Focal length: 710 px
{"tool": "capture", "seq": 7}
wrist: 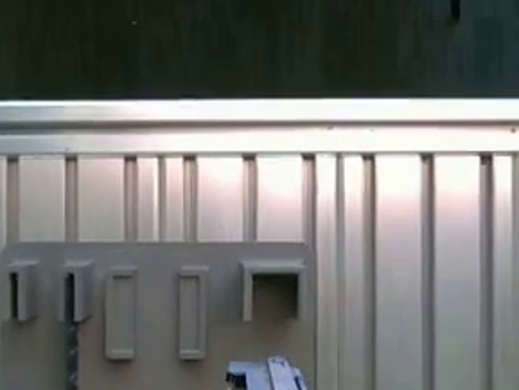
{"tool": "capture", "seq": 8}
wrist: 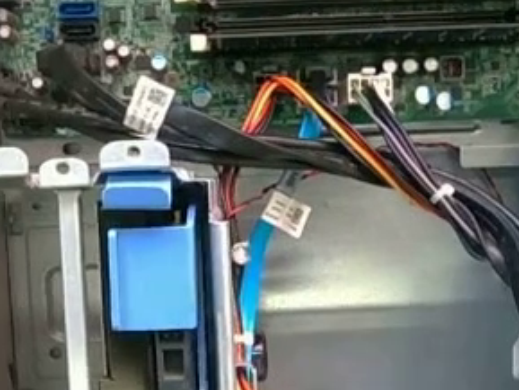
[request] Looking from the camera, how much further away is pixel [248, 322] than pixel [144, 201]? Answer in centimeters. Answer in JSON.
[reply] {"answer_cm": 9}
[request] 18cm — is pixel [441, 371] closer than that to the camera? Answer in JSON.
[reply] {"answer": false}
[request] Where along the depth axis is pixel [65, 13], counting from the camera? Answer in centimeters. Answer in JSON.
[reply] {"answer_cm": 31}
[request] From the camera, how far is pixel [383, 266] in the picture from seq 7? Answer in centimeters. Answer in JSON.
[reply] {"answer_cm": 48}
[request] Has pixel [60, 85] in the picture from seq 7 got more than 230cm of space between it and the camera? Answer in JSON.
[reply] {"answer": false}
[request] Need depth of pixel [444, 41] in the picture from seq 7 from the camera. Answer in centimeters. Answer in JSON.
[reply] {"answer_cm": 133}
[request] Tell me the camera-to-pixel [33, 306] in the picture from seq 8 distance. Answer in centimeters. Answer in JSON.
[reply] {"answer_cm": 33}
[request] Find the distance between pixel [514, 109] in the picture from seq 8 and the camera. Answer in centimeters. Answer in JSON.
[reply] {"answer_cm": 33}
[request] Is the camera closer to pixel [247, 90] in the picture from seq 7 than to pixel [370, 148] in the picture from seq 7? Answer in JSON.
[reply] {"answer": false}
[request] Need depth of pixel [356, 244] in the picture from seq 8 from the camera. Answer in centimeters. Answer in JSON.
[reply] {"answer_cm": 35}
